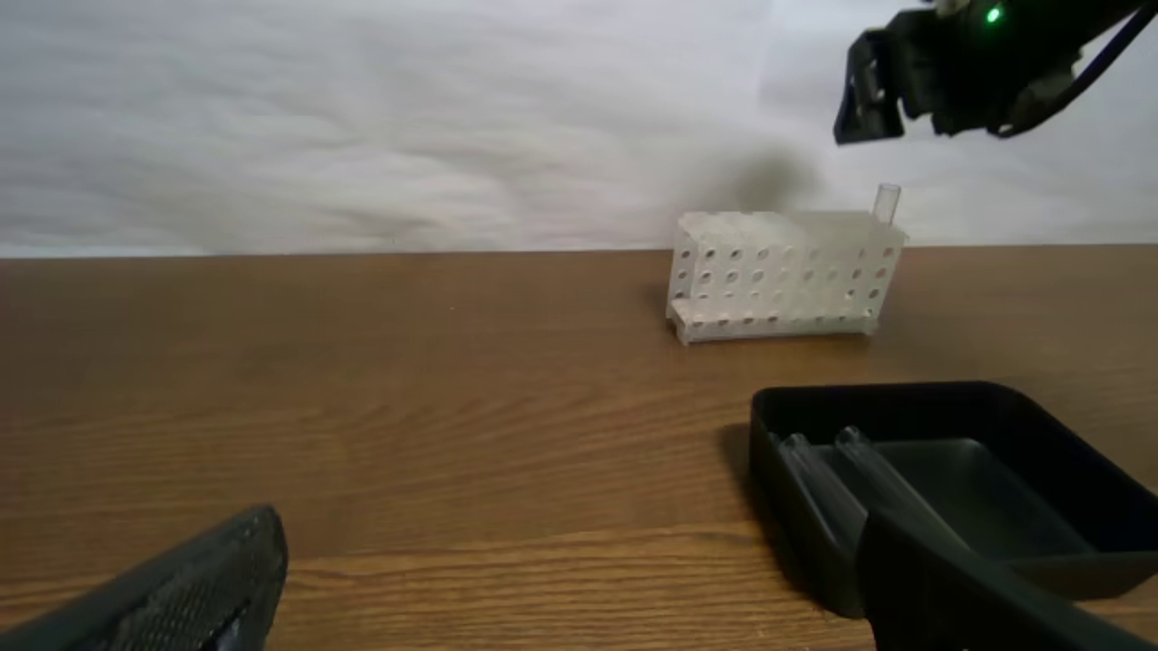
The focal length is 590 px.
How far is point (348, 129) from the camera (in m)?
0.551
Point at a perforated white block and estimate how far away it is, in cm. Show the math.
Position in the image: (778, 273)
Opposite edges: (671, 271), (895, 260)
Size in the image = √((895 − 671)² + (271 − 260)²) = 224 px
Actual size ≈ 18.8 cm
Distance = focal length × actual size / size in the image = 590 × 18.8 / 224 = 49.5 cm
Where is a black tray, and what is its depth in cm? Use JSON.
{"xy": [1046, 509], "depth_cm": 34.1}
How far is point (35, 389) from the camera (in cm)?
39.6
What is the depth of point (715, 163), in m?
0.616
